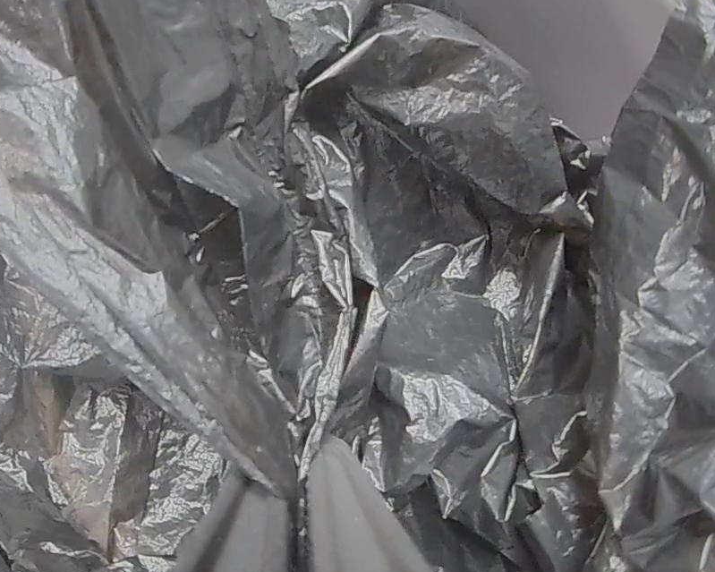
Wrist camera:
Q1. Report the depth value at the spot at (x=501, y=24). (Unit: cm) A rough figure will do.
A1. 15 cm

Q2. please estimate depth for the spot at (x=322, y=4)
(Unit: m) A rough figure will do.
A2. 0.09 m

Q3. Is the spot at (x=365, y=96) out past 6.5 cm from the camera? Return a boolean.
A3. true

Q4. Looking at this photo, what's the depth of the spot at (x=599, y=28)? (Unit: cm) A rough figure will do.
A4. 13 cm

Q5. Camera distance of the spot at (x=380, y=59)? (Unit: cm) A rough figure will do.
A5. 9 cm

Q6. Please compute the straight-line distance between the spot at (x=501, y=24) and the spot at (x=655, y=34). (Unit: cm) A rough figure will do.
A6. 5 cm

